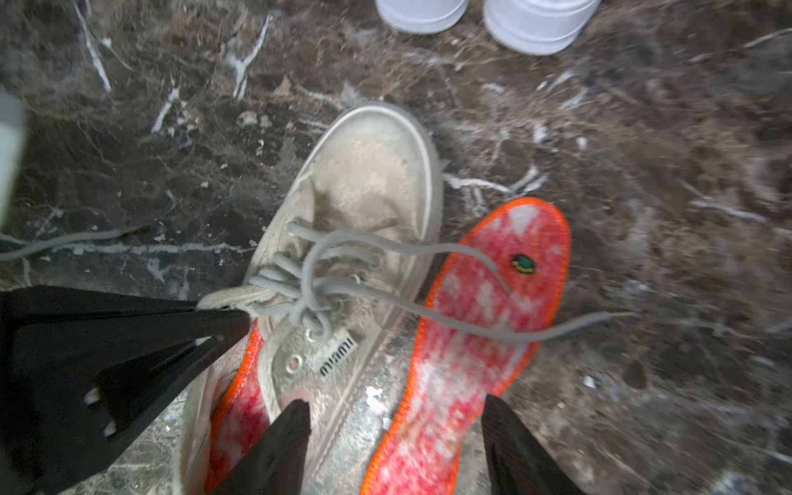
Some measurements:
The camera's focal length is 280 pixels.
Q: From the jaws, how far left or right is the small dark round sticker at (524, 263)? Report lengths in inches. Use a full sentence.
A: The off-center distance of the small dark round sticker at (524, 263) from the gripper centerline is 3.5 inches to the right.
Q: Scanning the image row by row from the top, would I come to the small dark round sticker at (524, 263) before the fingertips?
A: Yes.
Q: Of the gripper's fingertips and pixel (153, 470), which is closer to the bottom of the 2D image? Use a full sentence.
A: Pixel (153, 470) is nearer the bottom of the 2D image than the gripper's fingertips.
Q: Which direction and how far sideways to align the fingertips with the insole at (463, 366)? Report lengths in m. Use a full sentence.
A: Lining my fingers up with the insole at (463, 366) takes a sideways move of 0.043 meters to the right.
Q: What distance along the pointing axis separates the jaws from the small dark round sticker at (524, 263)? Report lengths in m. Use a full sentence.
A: For the fingertips to be even with the small dark round sticker at (524, 263), the arm must advance 0.106 meters.
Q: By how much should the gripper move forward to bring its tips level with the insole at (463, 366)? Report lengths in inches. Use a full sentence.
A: Ignoring sideways offset, the insole at (463, 366) is ahead of the fingertips along the tool axis by 2.5 inches.
